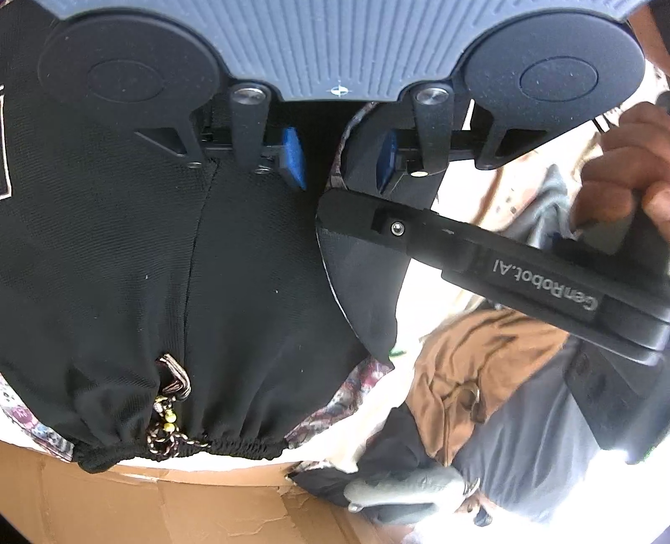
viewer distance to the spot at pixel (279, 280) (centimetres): 25.7
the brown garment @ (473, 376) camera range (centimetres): 57.6
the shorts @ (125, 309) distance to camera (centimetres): 19.9
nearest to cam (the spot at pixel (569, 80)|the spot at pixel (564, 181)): spot at pixel (569, 80)
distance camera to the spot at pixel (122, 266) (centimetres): 18.3
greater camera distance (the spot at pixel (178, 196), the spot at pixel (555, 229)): spot at pixel (555, 229)
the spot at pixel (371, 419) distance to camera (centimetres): 50.0
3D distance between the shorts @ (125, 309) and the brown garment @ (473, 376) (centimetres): 61.3
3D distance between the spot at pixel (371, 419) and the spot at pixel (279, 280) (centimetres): 37.0
